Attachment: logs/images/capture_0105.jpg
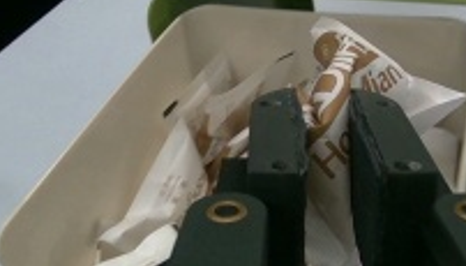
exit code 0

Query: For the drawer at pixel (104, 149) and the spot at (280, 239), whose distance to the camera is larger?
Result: The drawer at pixel (104, 149).
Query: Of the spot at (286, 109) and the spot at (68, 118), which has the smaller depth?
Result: The spot at (286, 109).
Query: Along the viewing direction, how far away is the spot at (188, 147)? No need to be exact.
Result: 0.22 meters.
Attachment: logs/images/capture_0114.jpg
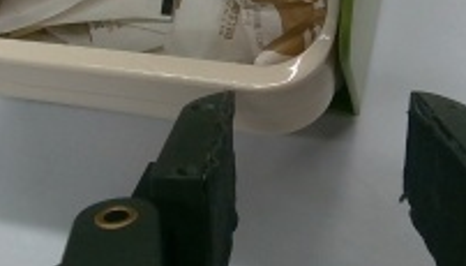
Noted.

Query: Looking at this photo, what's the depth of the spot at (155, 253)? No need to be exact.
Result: 0.06 meters.
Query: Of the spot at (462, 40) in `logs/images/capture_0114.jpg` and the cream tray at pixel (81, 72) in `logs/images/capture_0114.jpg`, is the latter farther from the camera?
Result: No.
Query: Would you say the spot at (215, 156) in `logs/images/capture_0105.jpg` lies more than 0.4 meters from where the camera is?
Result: No.
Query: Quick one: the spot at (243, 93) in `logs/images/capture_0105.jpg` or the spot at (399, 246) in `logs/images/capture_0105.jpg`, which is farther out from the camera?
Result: The spot at (243, 93) in `logs/images/capture_0105.jpg`.
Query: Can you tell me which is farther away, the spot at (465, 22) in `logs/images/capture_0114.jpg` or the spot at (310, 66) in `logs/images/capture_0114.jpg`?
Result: The spot at (465, 22) in `logs/images/capture_0114.jpg`.
